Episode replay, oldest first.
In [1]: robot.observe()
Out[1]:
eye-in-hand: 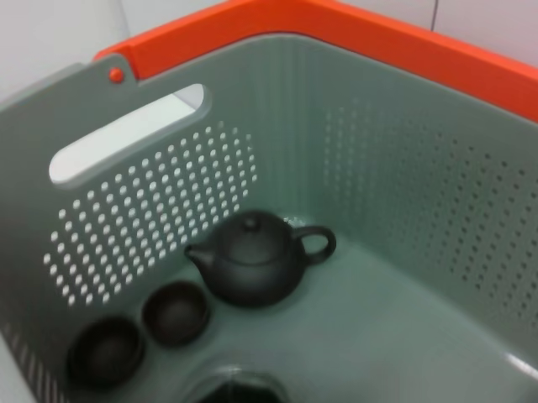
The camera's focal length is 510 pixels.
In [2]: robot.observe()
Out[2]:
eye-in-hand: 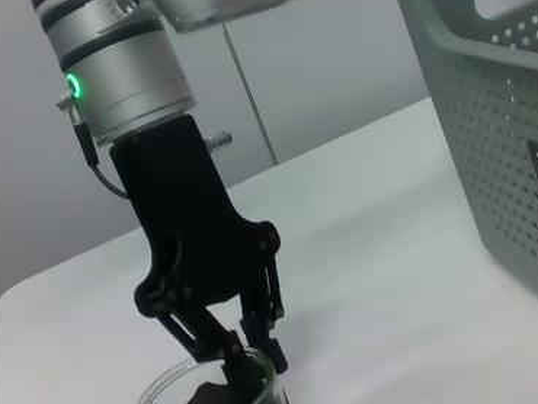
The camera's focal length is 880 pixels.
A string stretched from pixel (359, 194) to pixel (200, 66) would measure 29.4cm.
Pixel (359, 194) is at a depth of 71.8cm.
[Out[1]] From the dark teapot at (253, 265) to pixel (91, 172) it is 13.6cm.
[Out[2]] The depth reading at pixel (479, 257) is 56.1cm.
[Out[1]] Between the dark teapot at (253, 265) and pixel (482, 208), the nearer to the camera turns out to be pixel (482, 208).
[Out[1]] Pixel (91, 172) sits 32.8cm from the camera.
